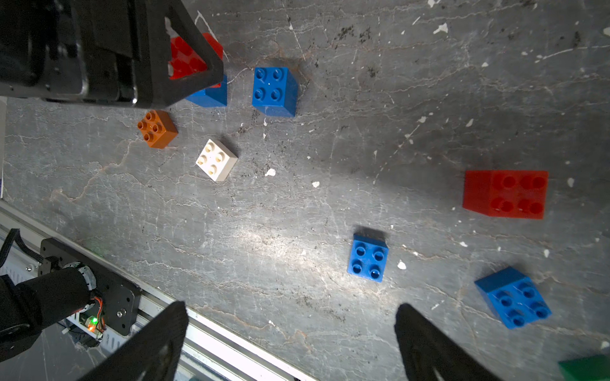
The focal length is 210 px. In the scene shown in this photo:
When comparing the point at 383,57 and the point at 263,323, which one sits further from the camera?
the point at 263,323

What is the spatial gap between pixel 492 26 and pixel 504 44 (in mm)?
17

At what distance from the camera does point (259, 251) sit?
0.248 meters

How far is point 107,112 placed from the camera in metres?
0.292

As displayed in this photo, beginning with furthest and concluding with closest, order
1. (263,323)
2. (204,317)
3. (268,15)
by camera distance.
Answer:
(204,317) → (263,323) → (268,15)

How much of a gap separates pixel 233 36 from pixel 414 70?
0.191m

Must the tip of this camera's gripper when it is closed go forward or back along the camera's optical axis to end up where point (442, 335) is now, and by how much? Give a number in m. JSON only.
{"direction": "back", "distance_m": 0.023}

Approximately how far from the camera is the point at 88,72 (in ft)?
0.293

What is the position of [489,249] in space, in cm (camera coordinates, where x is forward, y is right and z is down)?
(18.9, 17.4, 4.9)

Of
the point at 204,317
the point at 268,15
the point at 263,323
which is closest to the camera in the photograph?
the point at 268,15

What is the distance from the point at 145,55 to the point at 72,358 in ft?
1.554

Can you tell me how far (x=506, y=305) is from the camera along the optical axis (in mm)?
170

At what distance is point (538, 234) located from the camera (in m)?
0.180

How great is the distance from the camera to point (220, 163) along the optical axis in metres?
0.230

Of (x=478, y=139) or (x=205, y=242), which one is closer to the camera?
(x=478, y=139)

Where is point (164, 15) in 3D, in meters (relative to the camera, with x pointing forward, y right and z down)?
(0.112, -0.068, -0.086)

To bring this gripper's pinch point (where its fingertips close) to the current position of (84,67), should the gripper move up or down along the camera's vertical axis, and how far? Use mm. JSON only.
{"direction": "up", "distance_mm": 98}

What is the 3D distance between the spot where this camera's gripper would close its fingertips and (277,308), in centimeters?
17.0

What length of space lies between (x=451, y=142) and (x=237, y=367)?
332mm

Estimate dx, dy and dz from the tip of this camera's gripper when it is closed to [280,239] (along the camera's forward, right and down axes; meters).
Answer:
(0.145, -0.017, 0.000)

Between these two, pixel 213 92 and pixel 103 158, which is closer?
pixel 213 92

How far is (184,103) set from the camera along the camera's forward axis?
0.854ft

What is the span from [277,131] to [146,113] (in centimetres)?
15.7

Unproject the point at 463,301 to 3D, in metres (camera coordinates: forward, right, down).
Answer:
(0.197, 0.157, 0.095)

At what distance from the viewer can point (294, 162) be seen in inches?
9.08

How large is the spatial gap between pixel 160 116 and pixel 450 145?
0.308 metres

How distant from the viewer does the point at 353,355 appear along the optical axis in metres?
0.227
